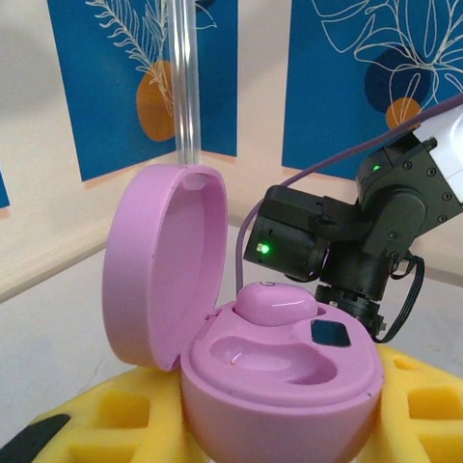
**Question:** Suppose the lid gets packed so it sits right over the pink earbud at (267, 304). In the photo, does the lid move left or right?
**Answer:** Right.

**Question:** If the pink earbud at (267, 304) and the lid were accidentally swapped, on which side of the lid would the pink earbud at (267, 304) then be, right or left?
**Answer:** Left.

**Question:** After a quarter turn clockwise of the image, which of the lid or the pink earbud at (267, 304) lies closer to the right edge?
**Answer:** The lid.

